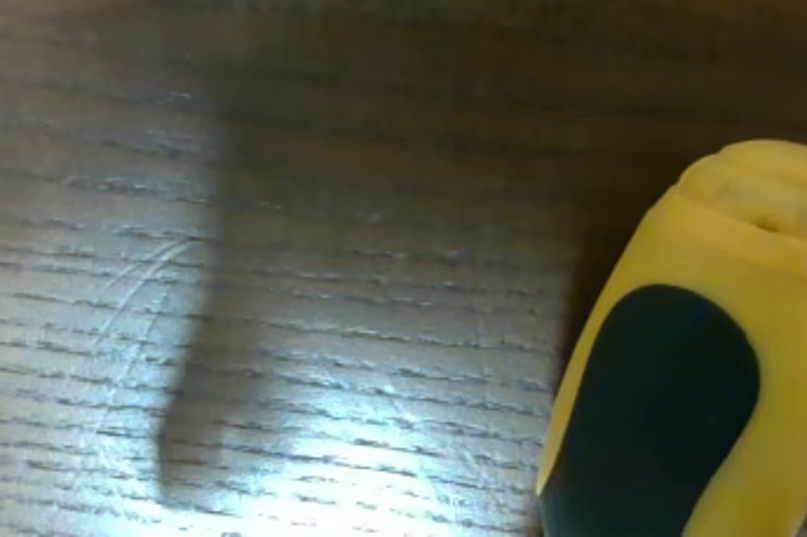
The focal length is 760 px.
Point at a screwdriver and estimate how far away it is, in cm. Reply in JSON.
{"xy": [735, 324], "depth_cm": 7.1}
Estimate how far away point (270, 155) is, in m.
0.10
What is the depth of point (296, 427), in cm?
10.9
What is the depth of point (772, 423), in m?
0.07
